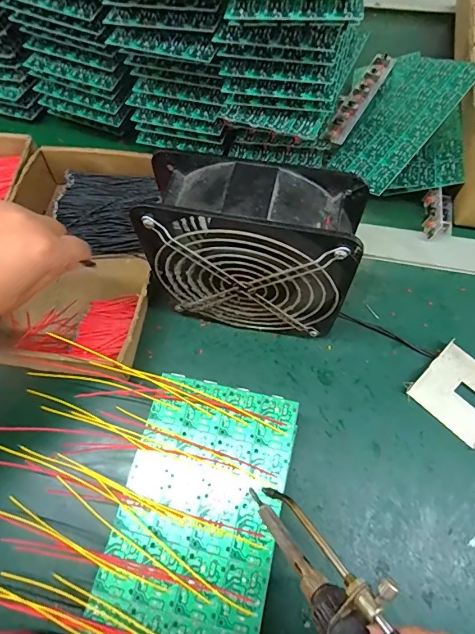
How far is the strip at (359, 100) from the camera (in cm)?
46.2
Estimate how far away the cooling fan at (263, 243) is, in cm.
31.9
